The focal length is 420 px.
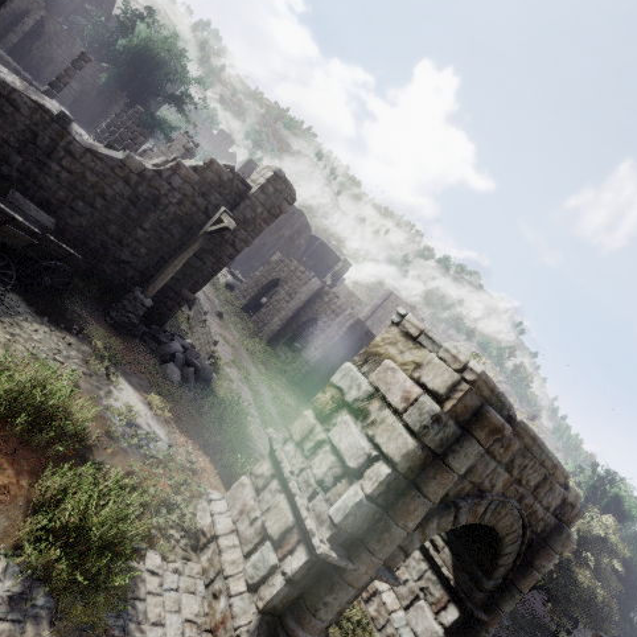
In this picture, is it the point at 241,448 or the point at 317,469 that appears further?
the point at 241,448

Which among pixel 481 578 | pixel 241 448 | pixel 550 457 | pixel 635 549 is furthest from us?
pixel 635 549

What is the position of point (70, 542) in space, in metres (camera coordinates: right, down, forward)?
(-3.53, 3.21, 6.52)

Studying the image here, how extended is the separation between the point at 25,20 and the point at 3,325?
32779 millimetres

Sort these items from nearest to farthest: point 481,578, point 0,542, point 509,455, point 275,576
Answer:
point 0,542, point 275,576, point 509,455, point 481,578

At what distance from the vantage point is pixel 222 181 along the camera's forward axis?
1422 cm

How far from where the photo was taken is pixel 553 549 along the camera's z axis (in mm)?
10144

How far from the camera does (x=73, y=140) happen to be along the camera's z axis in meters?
12.0

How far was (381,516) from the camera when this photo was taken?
7189 millimetres

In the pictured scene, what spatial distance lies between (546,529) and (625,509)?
1068 inches

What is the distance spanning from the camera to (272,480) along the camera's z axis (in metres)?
8.41

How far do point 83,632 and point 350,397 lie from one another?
16.3 ft

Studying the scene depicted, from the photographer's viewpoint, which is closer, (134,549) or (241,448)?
(134,549)

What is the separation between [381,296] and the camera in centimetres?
5403

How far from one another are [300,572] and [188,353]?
9827mm

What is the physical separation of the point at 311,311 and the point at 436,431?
75.5ft

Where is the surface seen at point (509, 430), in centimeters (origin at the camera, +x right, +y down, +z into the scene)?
(326, 188, 704)

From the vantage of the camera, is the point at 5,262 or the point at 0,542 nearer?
the point at 0,542

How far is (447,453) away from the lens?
7100 mm

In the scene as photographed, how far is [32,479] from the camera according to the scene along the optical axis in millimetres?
6727

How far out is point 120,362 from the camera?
11347mm

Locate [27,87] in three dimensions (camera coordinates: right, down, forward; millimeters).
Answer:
(-7608, -6094, 11430)

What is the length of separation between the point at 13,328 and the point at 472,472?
9.27 meters
